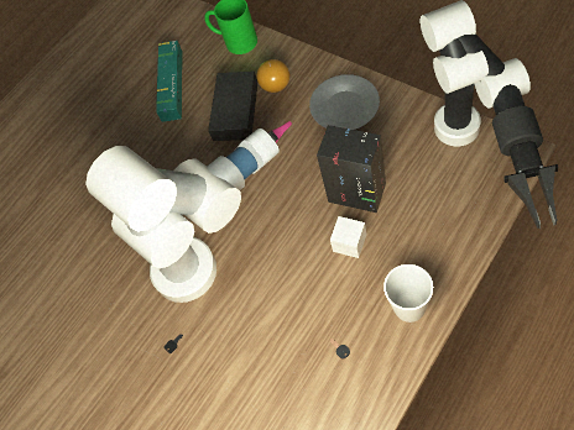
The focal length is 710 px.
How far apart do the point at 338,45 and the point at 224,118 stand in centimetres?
103.4

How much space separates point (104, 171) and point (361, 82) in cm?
63.0

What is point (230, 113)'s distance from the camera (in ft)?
4.741

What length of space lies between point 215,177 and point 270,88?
0.331 m

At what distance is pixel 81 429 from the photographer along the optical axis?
123.4 centimetres

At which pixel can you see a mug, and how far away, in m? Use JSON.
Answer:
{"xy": [236, 30], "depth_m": 1.501}

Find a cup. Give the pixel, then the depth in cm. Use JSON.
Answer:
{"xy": [408, 292], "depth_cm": 124.1}

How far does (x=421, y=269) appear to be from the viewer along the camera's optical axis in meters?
1.164

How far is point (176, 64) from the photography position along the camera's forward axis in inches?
60.39

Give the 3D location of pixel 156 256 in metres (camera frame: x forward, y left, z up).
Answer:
(1.135, 0.208, -0.066)

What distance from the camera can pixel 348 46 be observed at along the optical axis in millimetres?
2348

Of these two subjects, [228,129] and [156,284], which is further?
[228,129]

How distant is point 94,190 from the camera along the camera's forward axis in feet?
3.465

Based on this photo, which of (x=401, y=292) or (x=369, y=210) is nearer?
(x=401, y=292)

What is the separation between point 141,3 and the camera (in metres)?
1.699

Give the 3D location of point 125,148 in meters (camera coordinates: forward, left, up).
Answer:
(1.075, 0.246, 0.101)

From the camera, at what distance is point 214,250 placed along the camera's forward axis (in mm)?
1350

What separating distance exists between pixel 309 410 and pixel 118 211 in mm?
456

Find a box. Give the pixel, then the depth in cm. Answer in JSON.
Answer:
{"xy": [170, 82], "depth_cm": 151.4}

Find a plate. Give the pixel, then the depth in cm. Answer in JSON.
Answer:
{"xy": [344, 101], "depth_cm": 145.5}
